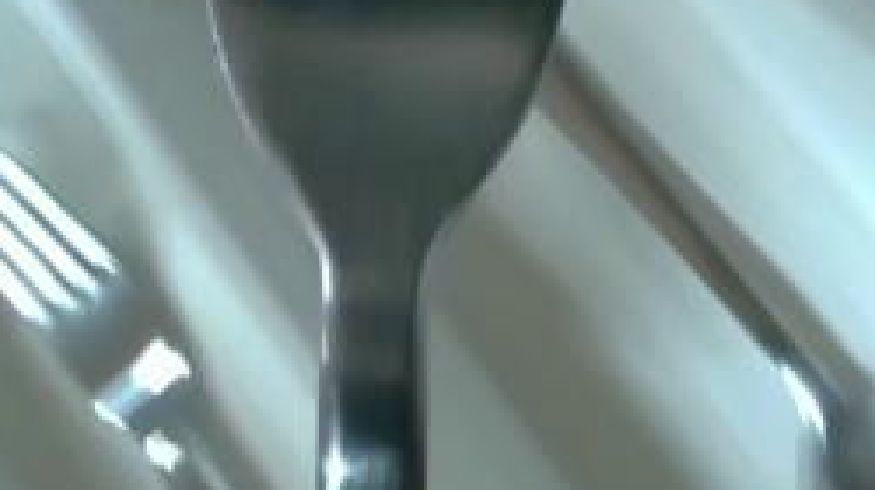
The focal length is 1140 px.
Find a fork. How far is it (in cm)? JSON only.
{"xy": [89, 302], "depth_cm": 25.2}
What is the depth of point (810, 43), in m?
0.162
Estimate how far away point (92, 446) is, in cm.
25.1
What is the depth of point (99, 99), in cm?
21.0
